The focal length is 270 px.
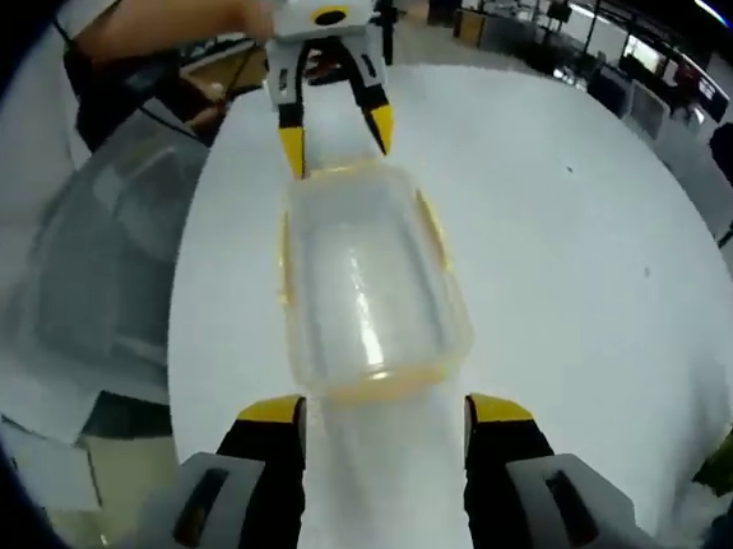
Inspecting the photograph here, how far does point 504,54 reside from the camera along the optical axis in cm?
298.7

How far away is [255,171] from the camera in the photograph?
347mm

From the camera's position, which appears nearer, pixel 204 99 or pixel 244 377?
pixel 244 377

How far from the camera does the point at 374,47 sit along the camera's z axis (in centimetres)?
17.7

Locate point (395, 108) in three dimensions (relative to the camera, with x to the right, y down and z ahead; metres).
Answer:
(0.049, -0.295, 0.414)

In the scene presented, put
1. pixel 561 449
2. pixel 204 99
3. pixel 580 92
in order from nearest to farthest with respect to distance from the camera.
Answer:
1. pixel 561 449
2. pixel 580 92
3. pixel 204 99

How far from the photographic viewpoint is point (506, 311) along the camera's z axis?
0.225m

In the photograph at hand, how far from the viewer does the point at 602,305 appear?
215 mm

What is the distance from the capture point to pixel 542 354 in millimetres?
201

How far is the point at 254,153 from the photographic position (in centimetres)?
37.2

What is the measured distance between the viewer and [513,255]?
0.254 m

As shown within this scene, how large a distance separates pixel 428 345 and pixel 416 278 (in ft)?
0.212

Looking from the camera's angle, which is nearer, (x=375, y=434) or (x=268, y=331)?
(x=375, y=434)

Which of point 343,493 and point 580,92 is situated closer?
point 343,493

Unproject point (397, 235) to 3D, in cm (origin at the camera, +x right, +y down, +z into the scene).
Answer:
(3.1, -4.0, 27.3)

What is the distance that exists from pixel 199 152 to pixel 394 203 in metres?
0.387

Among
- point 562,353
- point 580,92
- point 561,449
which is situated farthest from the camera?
point 580,92

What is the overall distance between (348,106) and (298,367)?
443 millimetres

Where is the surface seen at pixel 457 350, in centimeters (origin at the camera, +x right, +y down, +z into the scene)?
(7.5, 6.5, 21.2)

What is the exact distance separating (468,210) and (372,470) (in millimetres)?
277

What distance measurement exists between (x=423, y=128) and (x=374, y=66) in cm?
21.6

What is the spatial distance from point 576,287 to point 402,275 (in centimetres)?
19.6

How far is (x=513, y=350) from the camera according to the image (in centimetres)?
20.6
